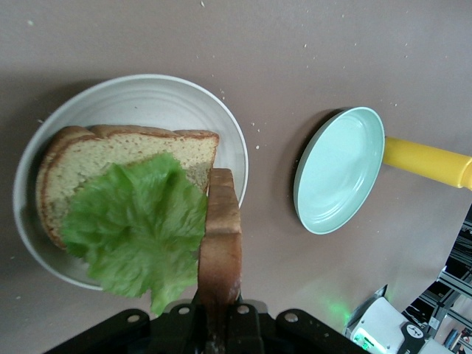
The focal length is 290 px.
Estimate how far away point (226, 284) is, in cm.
12.6
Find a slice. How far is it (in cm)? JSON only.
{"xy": [81, 154], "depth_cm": 21.2}
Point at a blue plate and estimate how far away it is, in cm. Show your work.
Pixel: (338, 169)
Endpoints: (308, 229), (368, 109)
Size in the image = sqrt((368 - 308)^2 + (229 - 109)^2) = 134 px
Physical size ≈ 19.7 cm
Depth = focal length * physical size / size in the image = 290 * 19.7 / 134 = 42.6 cm
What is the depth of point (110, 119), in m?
0.229
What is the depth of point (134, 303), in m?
0.317
